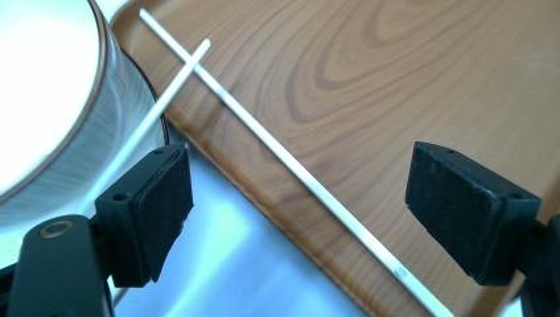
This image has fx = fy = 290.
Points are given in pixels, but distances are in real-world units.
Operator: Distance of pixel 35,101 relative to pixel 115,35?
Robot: 99 mm
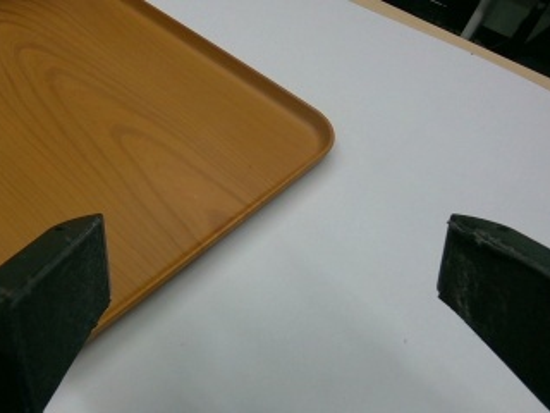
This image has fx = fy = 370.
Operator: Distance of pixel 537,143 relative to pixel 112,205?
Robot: 344 mm
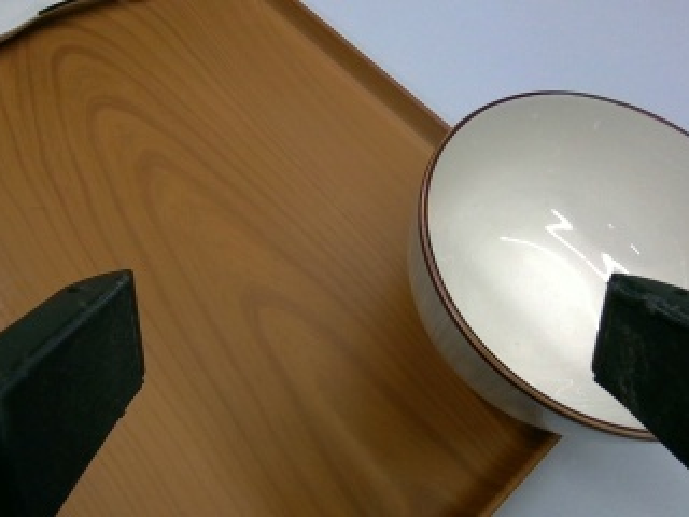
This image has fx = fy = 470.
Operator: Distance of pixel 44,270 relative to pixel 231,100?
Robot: 120 mm
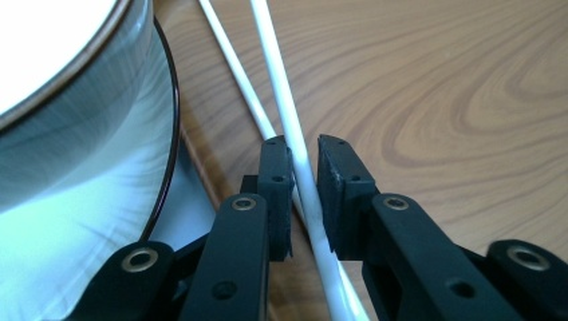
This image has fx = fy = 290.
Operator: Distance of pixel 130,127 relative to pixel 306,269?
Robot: 86 mm
